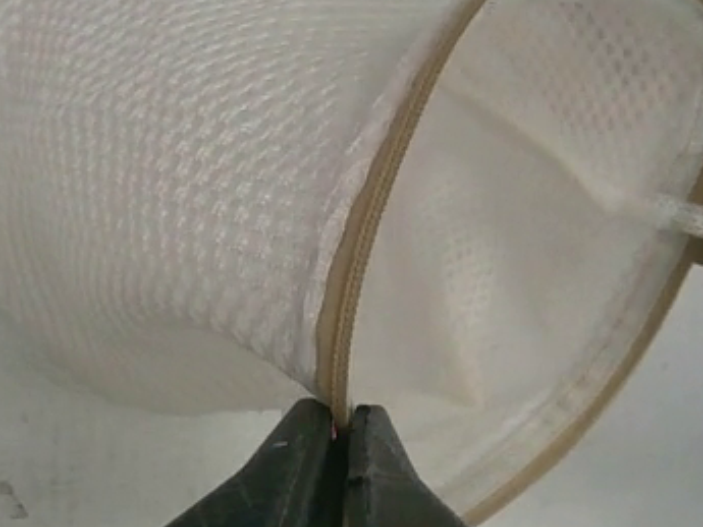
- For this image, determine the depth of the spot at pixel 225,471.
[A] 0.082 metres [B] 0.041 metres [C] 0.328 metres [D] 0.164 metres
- [C] 0.328 metres
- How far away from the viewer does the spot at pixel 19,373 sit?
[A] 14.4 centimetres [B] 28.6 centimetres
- [B] 28.6 centimetres
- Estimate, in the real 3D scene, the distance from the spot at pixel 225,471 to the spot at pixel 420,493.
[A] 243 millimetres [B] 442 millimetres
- [A] 243 millimetres
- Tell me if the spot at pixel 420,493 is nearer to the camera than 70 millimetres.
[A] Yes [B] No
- [B] No
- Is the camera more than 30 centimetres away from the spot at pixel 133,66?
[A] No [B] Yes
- [A] No
